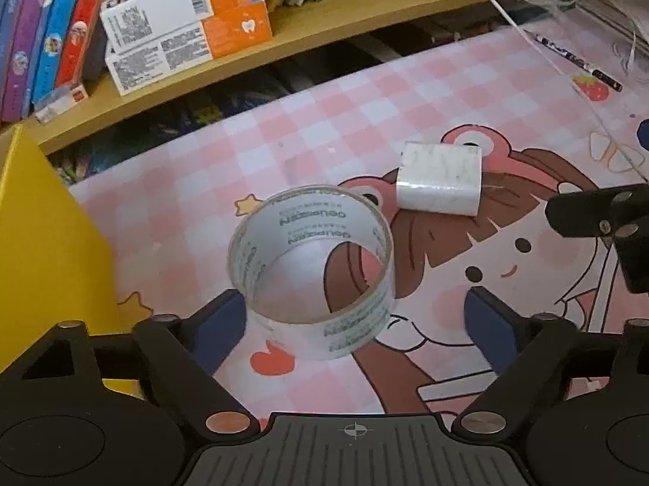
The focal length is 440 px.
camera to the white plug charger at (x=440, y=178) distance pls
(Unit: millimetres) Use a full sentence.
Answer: The white plug charger at (x=440, y=178) has a depth from the camera of 251 mm.
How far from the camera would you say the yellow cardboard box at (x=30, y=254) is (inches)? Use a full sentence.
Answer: From where the picture was taken, the yellow cardboard box at (x=30, y=254) is about 6.4 in away.
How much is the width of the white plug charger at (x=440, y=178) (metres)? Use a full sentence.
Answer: A grasp on the white plug charger at (x=440, y=178) requires a jaw opening of about 0.050 m.
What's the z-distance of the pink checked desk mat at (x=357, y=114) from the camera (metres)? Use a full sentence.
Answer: The pink checked desk mat at (x=357, y=114) appears at a camera distance of 0.340 m.
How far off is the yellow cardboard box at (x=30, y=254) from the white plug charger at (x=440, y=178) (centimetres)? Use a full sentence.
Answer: As the crow flies, the white plug charger at (x=440, y=178) to the yellow cardboard box at (x=30, y=254) is 22.5 cm.
